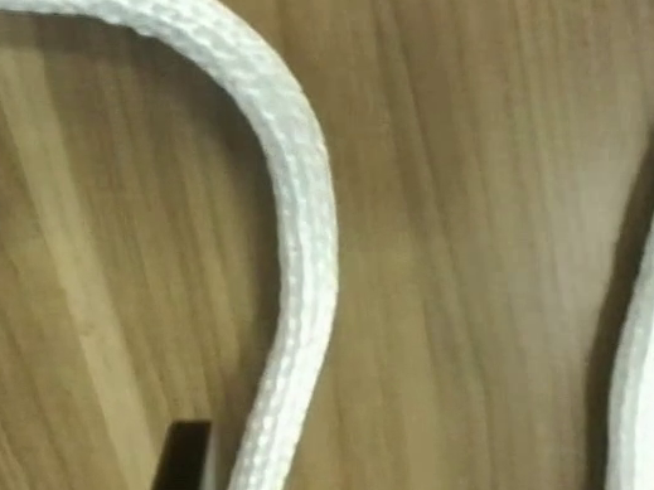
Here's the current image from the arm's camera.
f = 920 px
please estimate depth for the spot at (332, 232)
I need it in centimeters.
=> 21.2
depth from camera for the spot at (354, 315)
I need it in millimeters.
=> 230
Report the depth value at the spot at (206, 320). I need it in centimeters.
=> 22.9
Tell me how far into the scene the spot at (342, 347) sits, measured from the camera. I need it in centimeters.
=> 23.2
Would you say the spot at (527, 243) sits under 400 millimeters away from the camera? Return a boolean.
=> true
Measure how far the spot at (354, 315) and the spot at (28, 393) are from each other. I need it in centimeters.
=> 8.6
